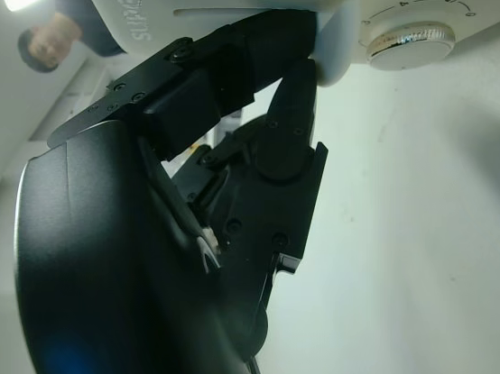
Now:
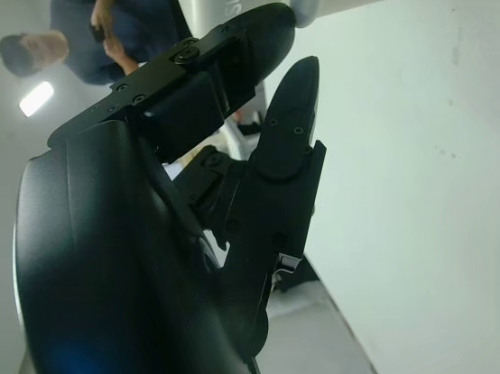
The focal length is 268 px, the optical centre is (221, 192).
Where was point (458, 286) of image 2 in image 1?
[291, 367]
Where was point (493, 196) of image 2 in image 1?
[314, 315]
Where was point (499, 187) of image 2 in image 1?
[318, 311]
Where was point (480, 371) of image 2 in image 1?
out of view
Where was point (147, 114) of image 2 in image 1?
on the gripper
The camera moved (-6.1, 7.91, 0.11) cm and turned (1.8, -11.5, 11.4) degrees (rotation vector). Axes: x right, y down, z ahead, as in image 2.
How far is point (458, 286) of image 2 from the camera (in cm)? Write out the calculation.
Match in image 1: (291, 367)
Lens distortion: small
With the camera's turn undone = (291, 367) rotated by (-1.8, 11.5, -11.4) degrees = (394, 371)
Disparity in y = 371 - 286 = 85 px
Pixels from centre = 371 - 192 = 179 px
Depth = (focal length · move down - pixels from centre · move ahead) / disparity = (268 · 7.91 - 179 · 0.11) / 85 = (2119.88 - 19.69) / 85 = 2100.19 / 85 = 24.7 cm
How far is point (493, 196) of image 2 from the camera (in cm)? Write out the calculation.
Match in image 1: (314, 315)
Lens distortion: too large to triangulate
Estimated depth ≈ 18.4 cm
